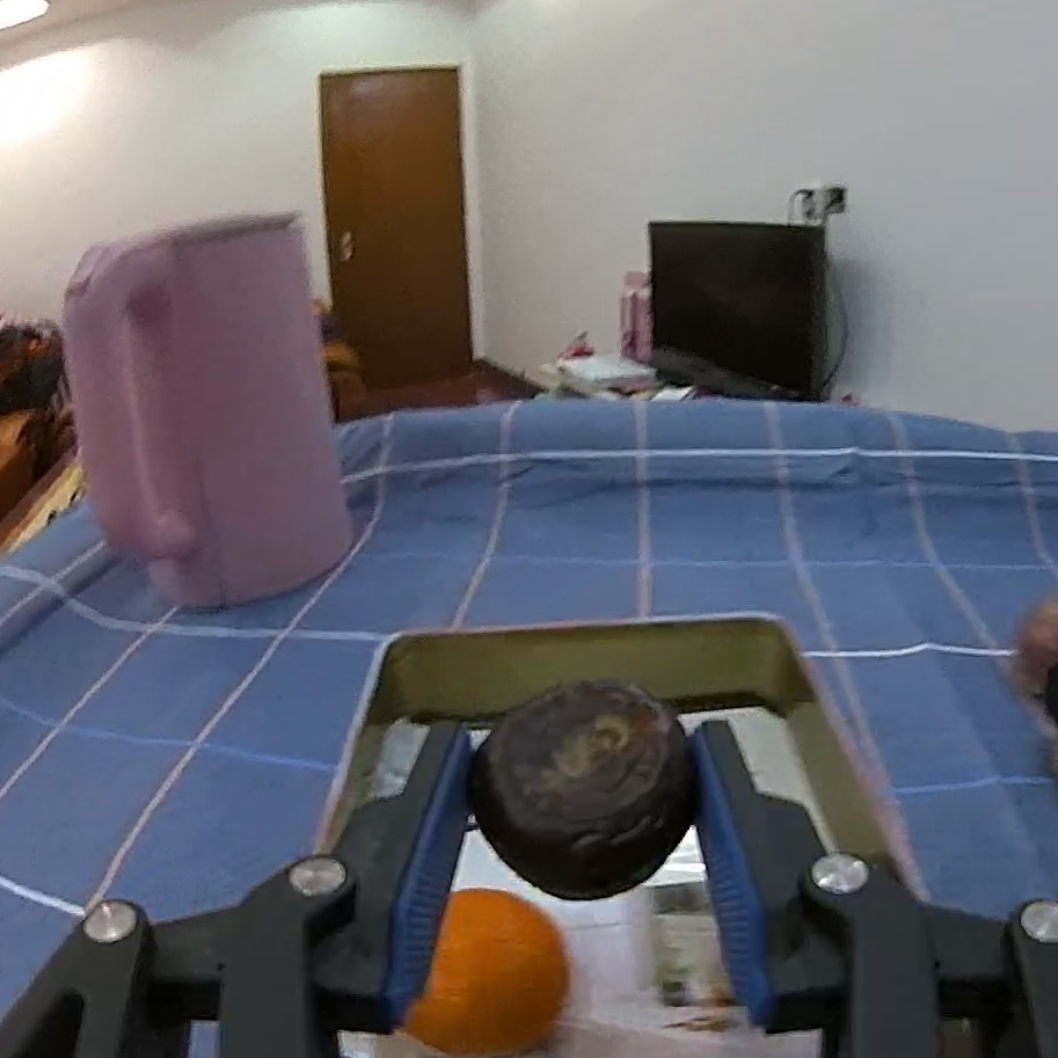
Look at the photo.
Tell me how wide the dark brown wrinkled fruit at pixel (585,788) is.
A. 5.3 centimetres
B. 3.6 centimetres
B
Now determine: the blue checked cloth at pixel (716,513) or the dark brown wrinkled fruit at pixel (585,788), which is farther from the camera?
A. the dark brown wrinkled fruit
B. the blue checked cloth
B
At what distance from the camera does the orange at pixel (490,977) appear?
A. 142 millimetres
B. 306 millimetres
A
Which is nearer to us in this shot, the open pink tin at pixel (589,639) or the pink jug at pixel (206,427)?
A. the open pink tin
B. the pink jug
A
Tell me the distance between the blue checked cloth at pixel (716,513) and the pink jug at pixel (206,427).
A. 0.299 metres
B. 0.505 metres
A
